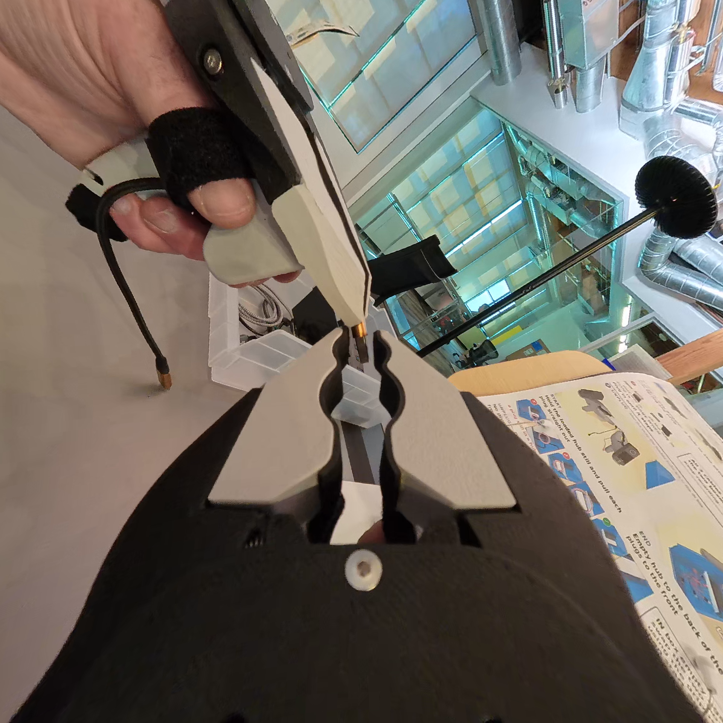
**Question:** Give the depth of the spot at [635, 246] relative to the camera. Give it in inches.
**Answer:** Around 118.8 inches

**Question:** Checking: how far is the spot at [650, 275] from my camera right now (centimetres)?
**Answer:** Around 295.3 centimetres

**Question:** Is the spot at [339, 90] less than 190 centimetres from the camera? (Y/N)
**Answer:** N

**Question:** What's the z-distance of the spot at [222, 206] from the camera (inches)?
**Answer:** Around 4.2 inches

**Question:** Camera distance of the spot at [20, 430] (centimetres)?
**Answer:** Around 17.0 centimetres

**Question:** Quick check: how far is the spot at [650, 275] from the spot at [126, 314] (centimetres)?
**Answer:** Around 411.8 centimetres

